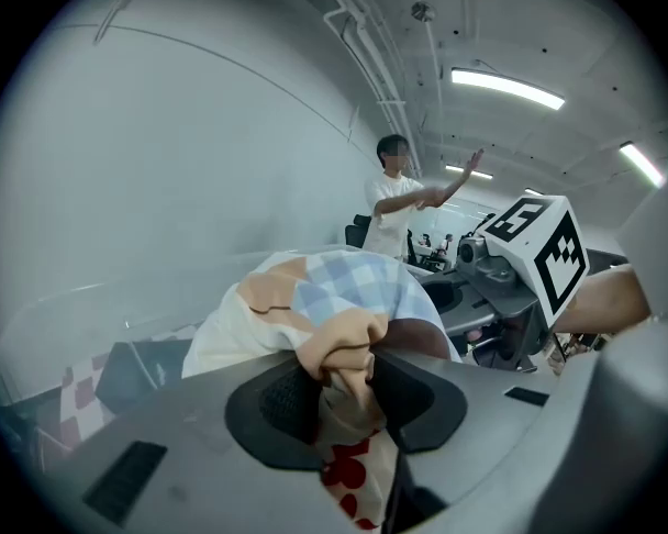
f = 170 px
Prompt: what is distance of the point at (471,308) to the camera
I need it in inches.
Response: The point at (471,308) is at a depth of 4.0 in.

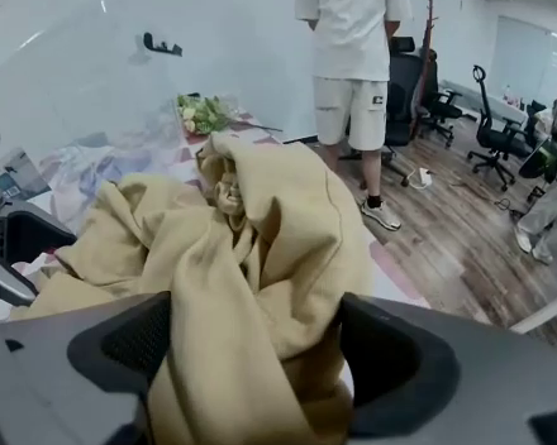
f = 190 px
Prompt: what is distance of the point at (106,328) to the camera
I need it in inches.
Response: The point at (106,328) is at a depth of 1.6 in.

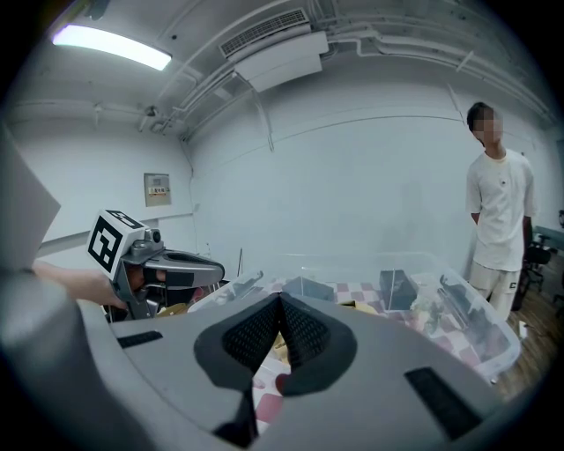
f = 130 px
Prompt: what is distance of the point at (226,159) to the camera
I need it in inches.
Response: The point at (226,159) is at a depth of 70.7 in.

